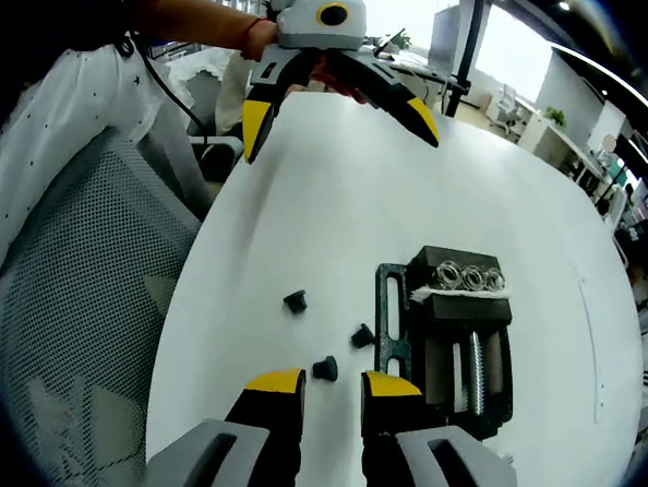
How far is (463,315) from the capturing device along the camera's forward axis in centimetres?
13.4

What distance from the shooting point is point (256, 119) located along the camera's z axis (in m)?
0.136

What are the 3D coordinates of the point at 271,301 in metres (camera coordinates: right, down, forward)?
(-0.044, 0.047, 0.182)

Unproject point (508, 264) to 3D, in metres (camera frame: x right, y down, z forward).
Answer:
(0.227, 0.021, 0.217)

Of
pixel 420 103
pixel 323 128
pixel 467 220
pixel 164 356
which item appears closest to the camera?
pixel 164 356

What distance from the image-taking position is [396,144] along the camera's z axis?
0.347 metres

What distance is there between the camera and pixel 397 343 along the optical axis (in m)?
0.158

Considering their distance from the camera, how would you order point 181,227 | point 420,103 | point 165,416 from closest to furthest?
1. point 165,416
2. point 420,103
3. point 181,227

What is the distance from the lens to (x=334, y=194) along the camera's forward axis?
26.0 cm

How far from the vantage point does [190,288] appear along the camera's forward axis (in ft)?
0.602

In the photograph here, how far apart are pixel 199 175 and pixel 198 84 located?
698 mm

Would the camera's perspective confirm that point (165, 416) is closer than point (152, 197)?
Yes

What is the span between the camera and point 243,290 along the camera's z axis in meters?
0.186

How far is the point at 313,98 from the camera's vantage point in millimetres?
463

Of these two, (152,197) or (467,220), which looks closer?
(152,197)

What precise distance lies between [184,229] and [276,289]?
126 millimetres

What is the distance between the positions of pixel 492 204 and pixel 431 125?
198 millimetres

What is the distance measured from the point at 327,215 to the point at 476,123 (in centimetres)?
371.5

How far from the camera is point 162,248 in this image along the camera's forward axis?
19.4 centimetres

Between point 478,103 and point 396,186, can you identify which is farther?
point 478,103

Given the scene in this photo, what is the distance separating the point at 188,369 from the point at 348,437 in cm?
13.4

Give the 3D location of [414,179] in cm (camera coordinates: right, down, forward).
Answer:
(12.2, -8.8, 29.0)

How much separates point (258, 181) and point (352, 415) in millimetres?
263
